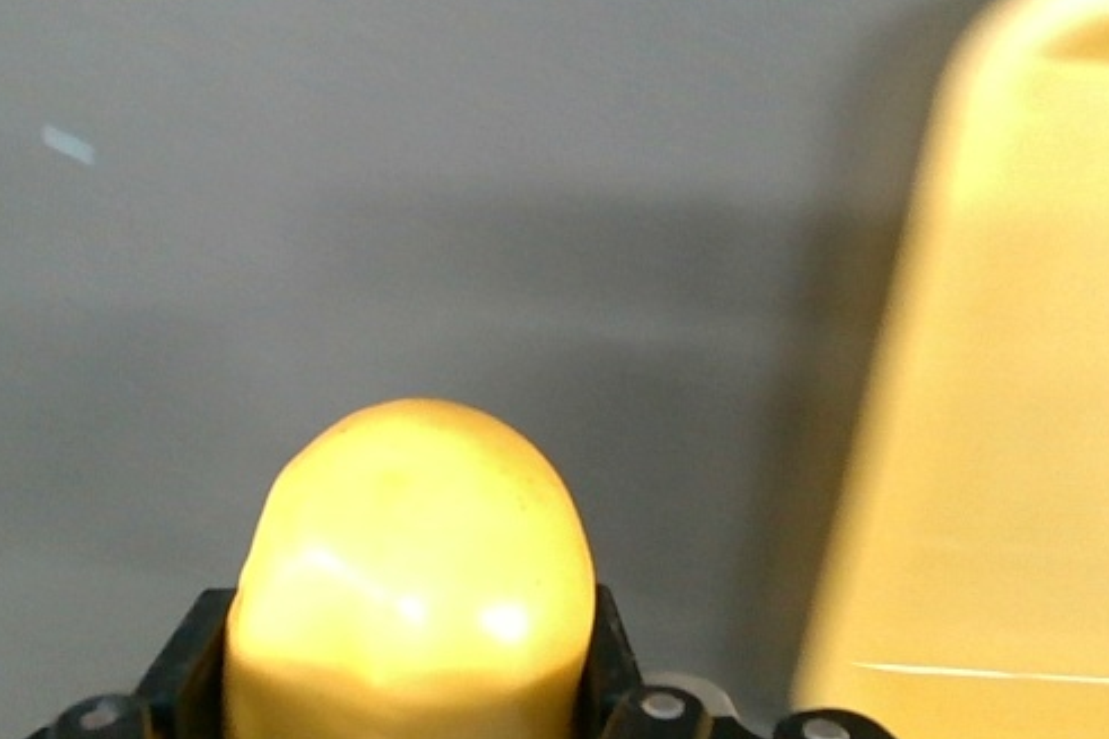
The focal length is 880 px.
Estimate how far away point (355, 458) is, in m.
0.129
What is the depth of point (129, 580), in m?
0.306
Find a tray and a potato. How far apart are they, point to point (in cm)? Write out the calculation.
Tray: pixel (1019, 420), depth ≈ 27.9 cm
Potato: pixel (413, 631), depth ≈ 11.4 cm
Offset in the image plane ≈ 18.6 cm
Depth offset = 27.9 − 11.4 = 16.5 cm
Distance = √(offset in the image plane² + depth offset²) = √(18.6² + 16.5²) = 24.9 cm
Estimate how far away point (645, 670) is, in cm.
31.7
